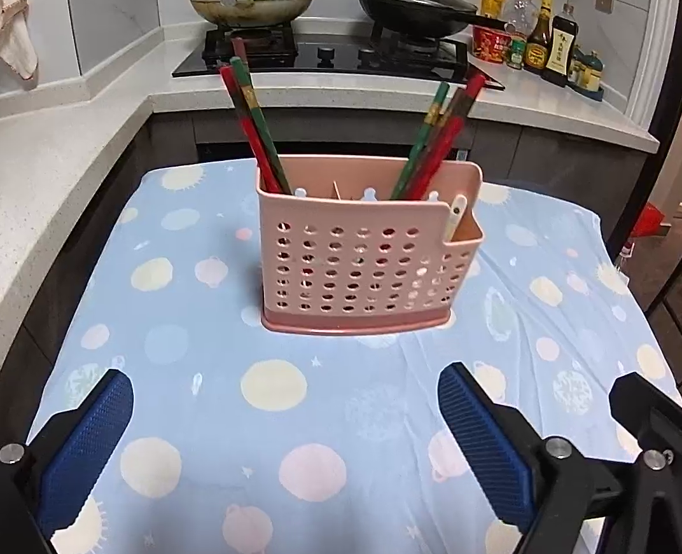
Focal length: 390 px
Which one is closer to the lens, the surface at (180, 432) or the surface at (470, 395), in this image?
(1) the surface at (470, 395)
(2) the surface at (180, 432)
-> (1)
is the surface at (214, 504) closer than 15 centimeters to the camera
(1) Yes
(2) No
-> (2)
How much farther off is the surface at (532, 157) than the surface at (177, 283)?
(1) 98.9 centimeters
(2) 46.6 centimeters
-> (2)
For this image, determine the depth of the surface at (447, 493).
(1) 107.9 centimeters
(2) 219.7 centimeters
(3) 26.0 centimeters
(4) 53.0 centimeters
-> (3)
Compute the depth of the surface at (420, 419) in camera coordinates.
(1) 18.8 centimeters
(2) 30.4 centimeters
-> (2)
